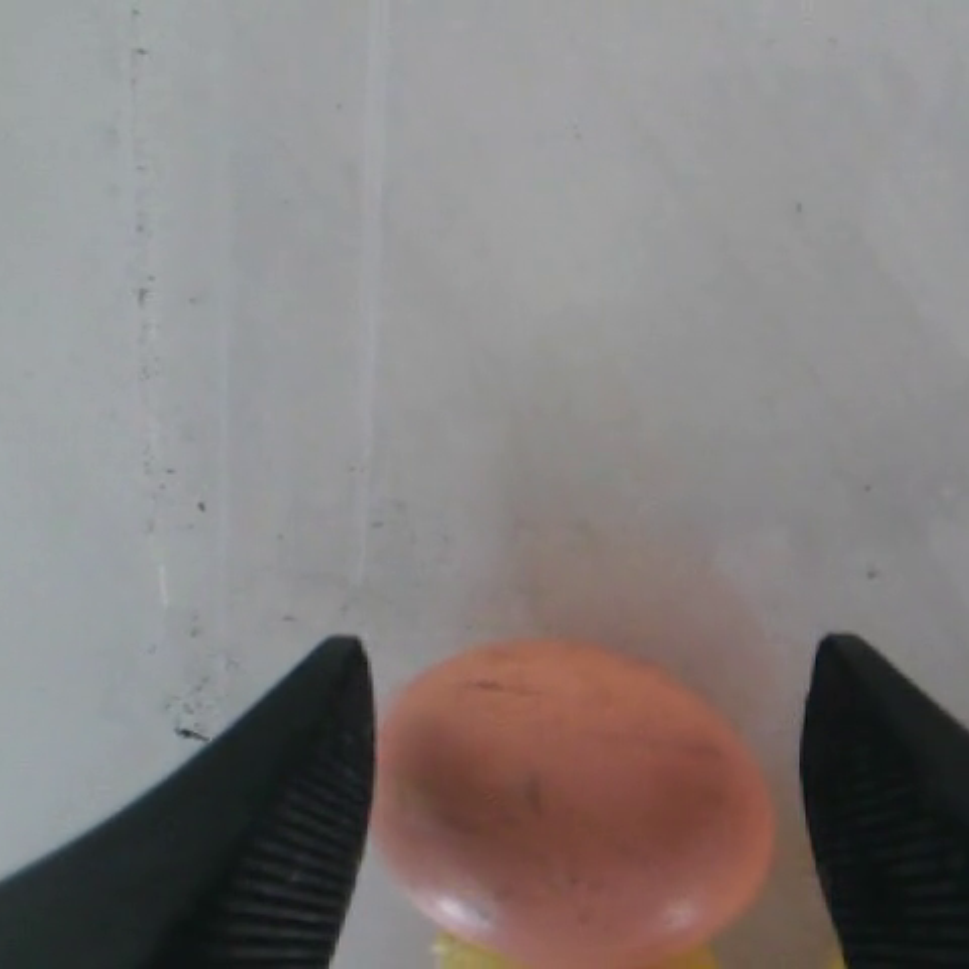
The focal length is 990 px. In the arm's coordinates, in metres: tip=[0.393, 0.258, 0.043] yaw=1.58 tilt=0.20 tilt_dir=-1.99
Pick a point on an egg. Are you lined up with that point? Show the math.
Egg: pixel (568, 798)
Spot straight below the gripper: (604, 660)
Gap right in the picture ≈ -0.003 m
Gap up in the picture ≈ -0.013 m
Picture right, in the arm's axes = (cos(yaw), sin(yaw)) = (cos(1.58), sin(1.58)) = (-0.009, 1.000)
Picture up, in the arm's axes = (-sin(yaw), cos(yaw)) = (-1.000, -0.009)
Move = gap right × picture right + gap up × picture up = -0.003 × (-0.009, 1.000) + (-0.013) × (-1.000, -0.009) = (0.013, -0.003) m
New position = tip + move = (0.393, 0.258) + (0.013, -0.003) = (0.406, 0.255) m
Distance to move = √(0.013² + (-0.003)²) = 0.013 m
Lined up (within 0.02 m)? 0.013 < 0.02, so yes
